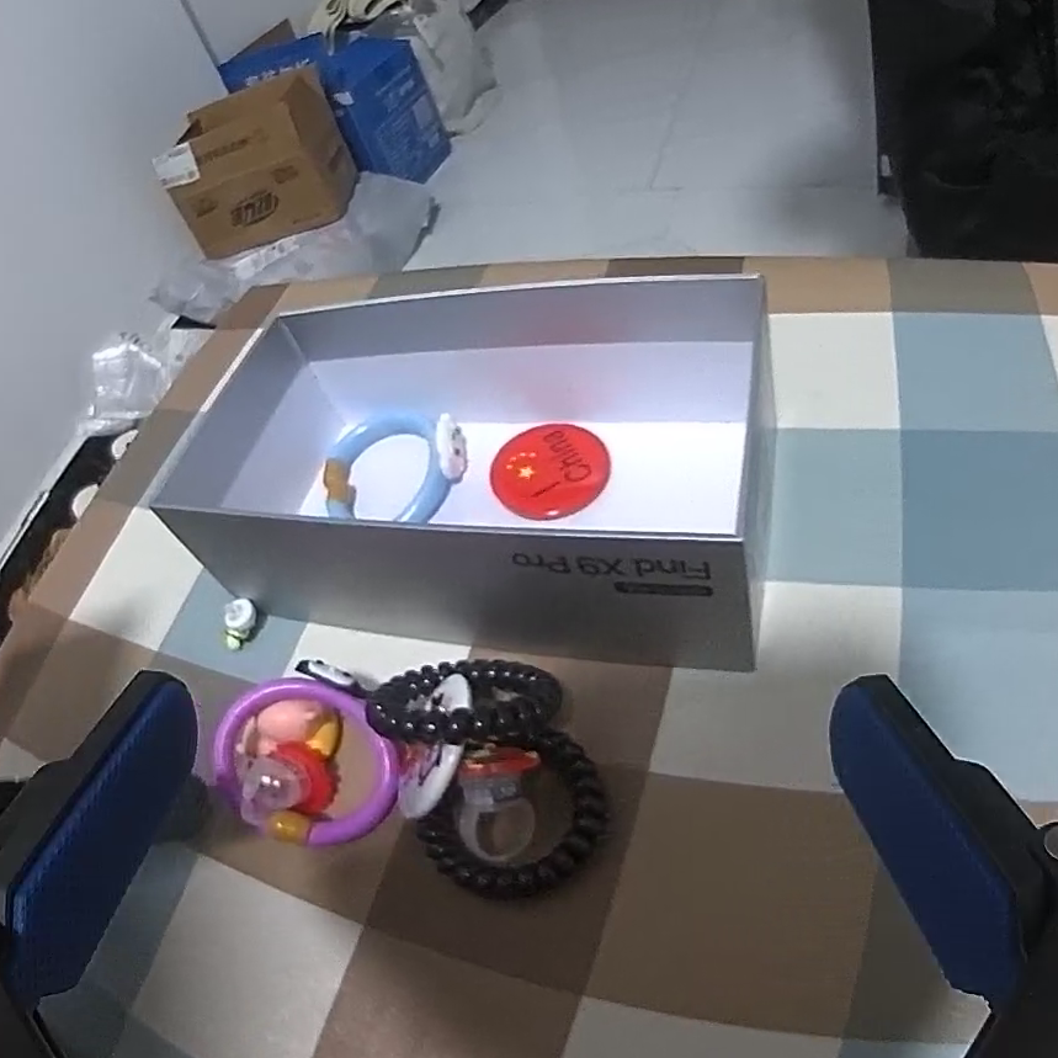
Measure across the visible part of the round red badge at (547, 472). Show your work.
Physical size: about 4.3 cm
Endpoints: (490, 488), (610, 455)
Apparent size = sqrt((610 - 490)^2 + (488 - 455)^2) = 124 px
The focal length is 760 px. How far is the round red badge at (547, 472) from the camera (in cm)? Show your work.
Depth = focal length * physical size / apparent size = 760 * 4.3 / 124 = 26.4 cm
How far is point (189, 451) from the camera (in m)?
0.239
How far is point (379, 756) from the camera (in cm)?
20.4
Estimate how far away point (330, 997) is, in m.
0.163
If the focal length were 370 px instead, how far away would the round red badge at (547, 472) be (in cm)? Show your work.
Depth = focal length * physical size / apparent size = 370 * 4.3 / 124 = 12.8 cm
